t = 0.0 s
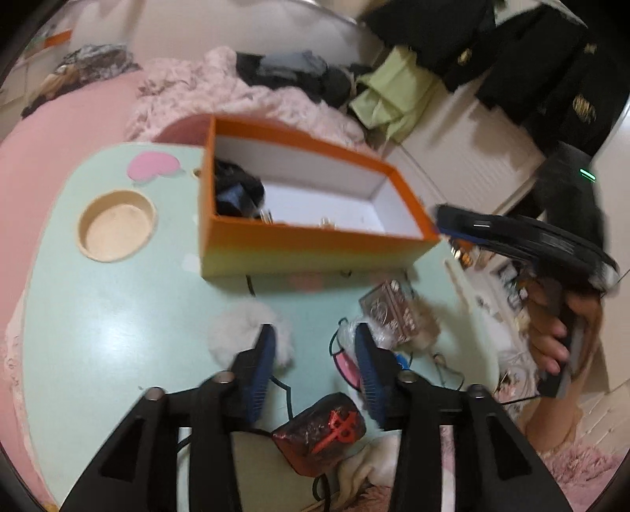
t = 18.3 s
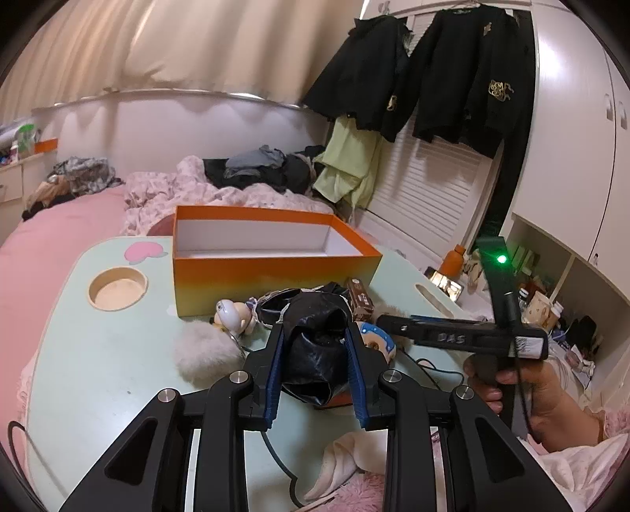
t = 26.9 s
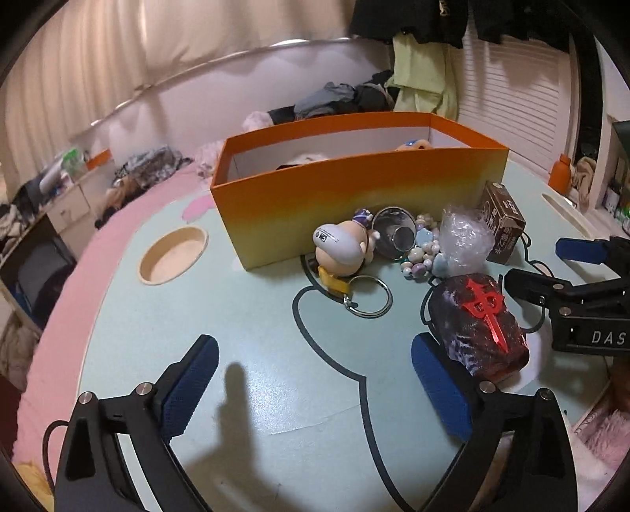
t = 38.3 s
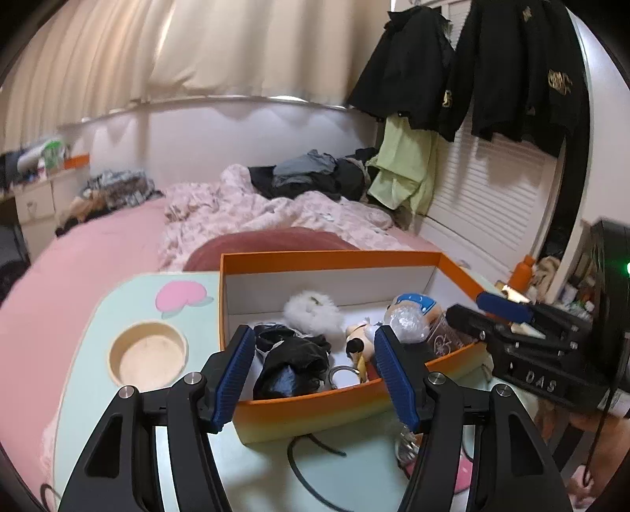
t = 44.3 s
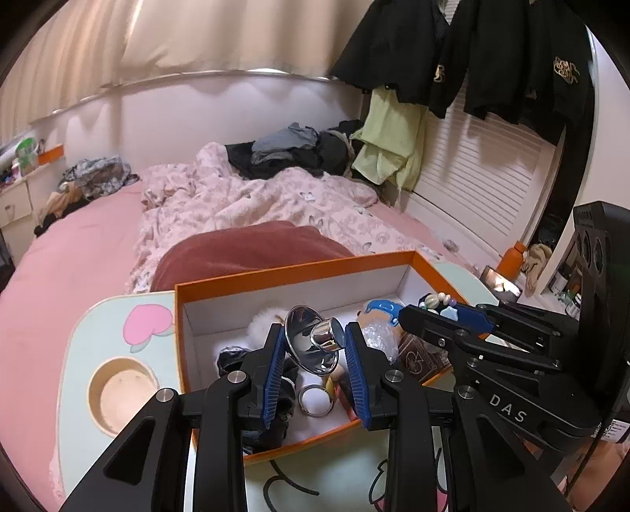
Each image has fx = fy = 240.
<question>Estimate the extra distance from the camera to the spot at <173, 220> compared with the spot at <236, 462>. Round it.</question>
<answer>22in</answer>
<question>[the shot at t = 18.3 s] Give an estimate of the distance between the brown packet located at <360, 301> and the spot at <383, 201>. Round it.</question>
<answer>40in</answer>
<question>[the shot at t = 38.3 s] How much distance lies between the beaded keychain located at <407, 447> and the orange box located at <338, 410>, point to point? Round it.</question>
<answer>3in</answer>
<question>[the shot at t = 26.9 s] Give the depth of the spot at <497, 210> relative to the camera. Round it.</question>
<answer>5in</answer>
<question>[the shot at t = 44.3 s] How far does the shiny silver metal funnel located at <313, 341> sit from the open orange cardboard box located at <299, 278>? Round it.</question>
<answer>4in</answer>
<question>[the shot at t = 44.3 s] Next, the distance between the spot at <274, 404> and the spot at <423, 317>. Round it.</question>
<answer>4in</answer>
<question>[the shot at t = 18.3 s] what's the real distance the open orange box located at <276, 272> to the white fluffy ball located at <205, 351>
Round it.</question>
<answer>4in</answer>
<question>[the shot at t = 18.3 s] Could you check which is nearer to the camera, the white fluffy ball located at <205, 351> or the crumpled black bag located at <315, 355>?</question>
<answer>the crumpled black bag</answer>
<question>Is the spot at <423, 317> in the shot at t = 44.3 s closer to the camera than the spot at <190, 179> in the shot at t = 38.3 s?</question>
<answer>yes</answer>
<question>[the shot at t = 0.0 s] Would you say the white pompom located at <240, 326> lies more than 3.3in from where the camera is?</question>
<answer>yes</answer>
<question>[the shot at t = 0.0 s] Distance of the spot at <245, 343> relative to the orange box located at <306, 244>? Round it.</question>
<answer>3in</answer>
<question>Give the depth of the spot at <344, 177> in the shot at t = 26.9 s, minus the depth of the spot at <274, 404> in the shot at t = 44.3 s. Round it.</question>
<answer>2in</answer>
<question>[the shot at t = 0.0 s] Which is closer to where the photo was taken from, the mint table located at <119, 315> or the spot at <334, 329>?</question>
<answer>the mint table located at <119, 315></answer>
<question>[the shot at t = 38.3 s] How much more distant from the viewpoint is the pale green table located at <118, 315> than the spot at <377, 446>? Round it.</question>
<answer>2in</answer>
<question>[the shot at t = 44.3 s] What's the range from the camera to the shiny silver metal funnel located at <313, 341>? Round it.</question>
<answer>4in</answer>
